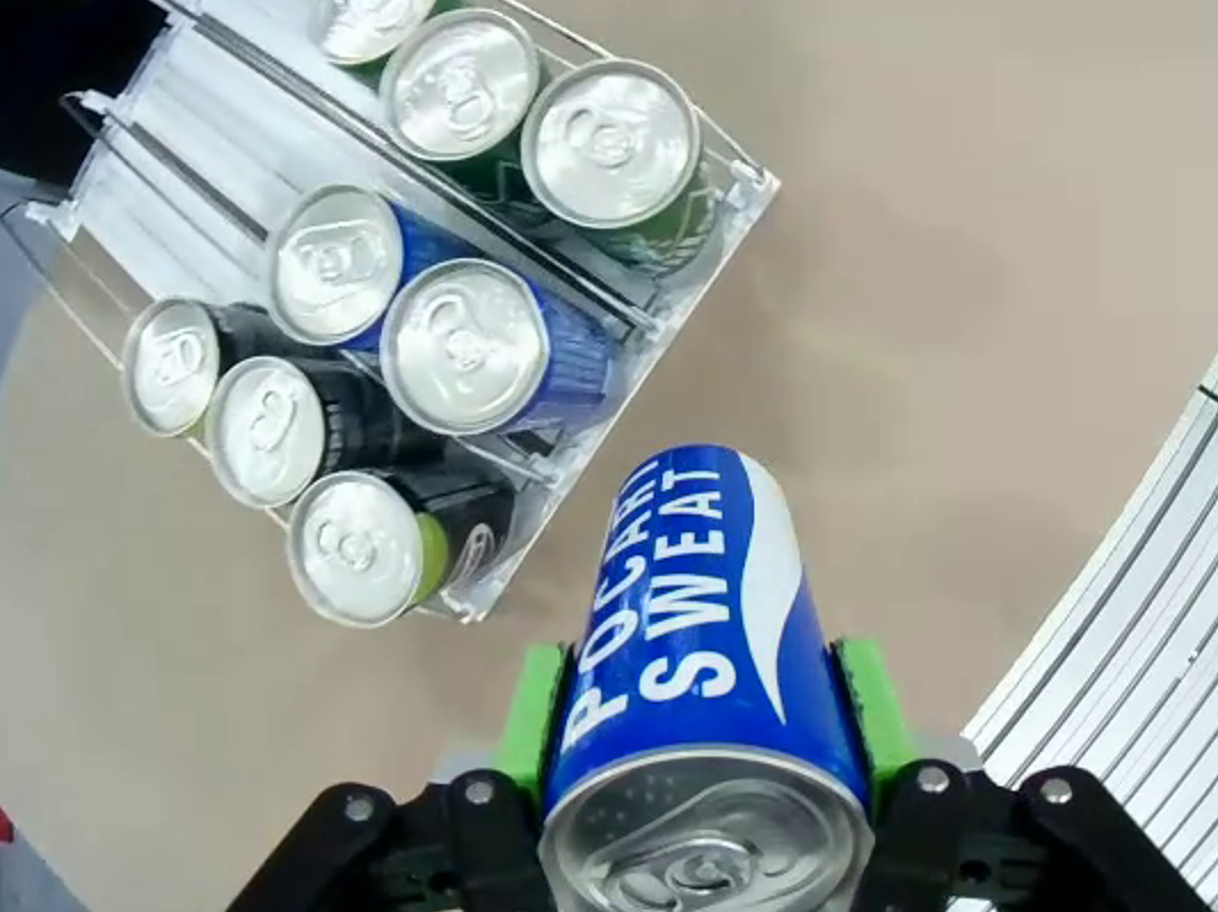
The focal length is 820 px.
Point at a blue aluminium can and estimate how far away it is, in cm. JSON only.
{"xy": [707, 785], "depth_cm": 9.9}
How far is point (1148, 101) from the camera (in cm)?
35.0
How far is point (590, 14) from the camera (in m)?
0.369
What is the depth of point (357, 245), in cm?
23.5
